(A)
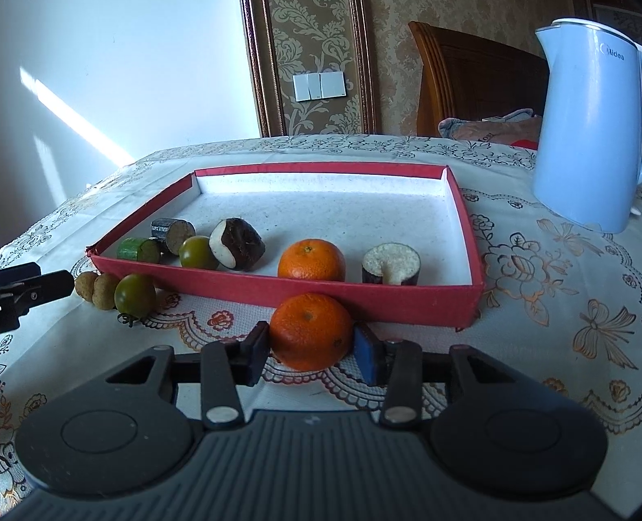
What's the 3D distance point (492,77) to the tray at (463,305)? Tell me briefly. approx 56.1 in
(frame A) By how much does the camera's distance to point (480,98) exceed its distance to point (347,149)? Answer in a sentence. That's about 21.6 in.
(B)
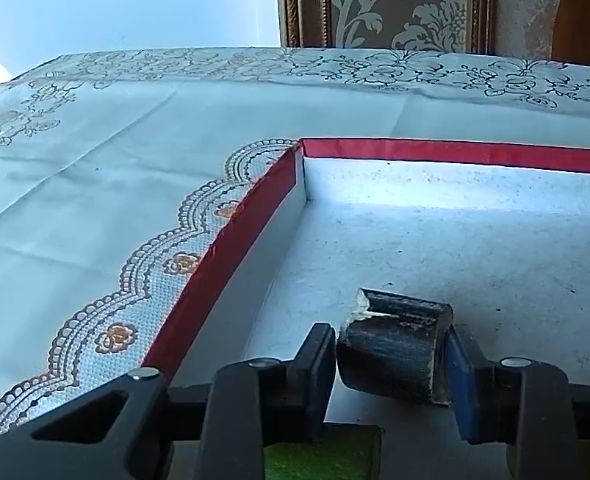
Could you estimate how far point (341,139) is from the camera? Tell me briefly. Looks like 10.4 in.
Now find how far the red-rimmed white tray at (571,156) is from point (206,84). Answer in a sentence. That's roughly 13.1 in.
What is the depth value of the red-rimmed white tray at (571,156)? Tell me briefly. 9.5 in, roughly.
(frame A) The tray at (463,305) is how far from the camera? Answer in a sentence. That's 6.1 in.
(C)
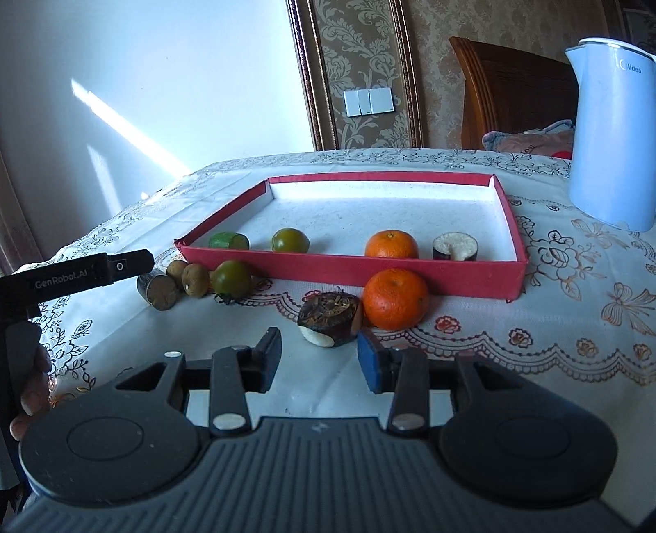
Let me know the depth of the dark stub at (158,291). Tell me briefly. Looks like 10.1 in.
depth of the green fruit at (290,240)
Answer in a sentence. It's about 10.8 in away.
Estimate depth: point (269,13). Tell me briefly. 29.5 in or so.
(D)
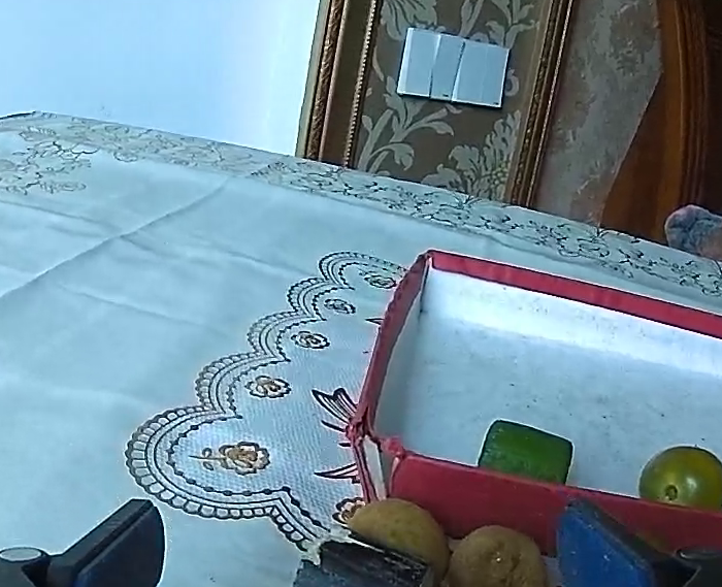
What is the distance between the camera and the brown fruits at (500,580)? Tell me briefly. Looks like 7.9 in.
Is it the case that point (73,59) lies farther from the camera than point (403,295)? yes
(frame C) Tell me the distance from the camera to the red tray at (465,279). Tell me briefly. Approximately 7.7 in.
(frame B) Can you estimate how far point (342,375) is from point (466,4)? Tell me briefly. 36.2 in
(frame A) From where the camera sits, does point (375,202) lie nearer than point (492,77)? yes
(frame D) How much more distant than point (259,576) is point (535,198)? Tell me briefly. Looks like 41.3 in.
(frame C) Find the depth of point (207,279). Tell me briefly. 10.5 in from the camera.
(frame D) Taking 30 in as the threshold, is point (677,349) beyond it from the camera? no
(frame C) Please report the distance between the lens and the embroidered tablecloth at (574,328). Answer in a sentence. I'd say 6.0 in.
